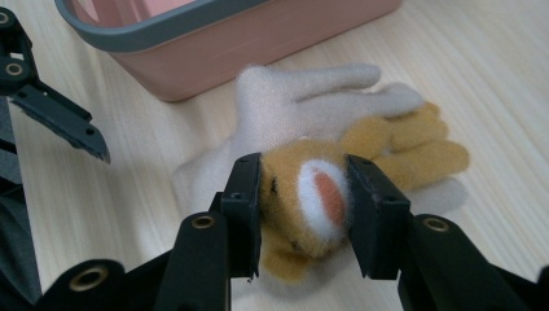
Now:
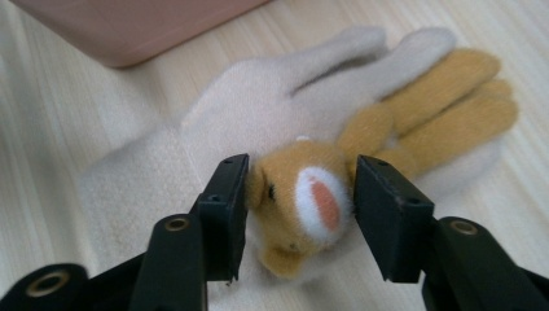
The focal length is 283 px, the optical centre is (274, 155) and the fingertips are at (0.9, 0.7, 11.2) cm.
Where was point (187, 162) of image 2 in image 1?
[217, 178]
